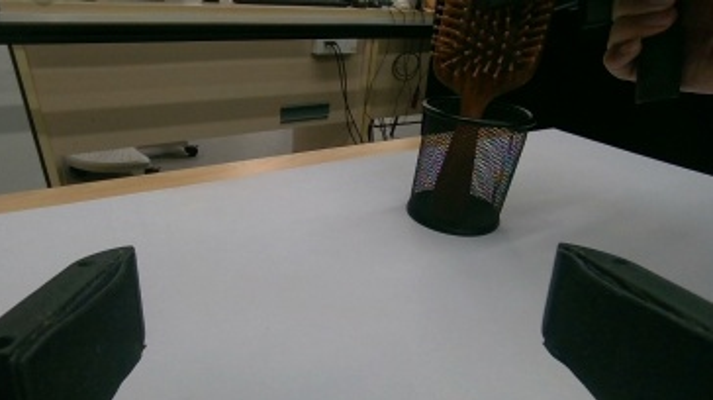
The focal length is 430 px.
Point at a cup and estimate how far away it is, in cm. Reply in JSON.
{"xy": [473, 148], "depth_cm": 33.0}
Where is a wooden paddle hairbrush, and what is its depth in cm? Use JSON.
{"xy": [488, 36], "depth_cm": 32.7}
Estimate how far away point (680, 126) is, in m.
0.809
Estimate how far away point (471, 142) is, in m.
0.329
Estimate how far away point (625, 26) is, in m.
0.307
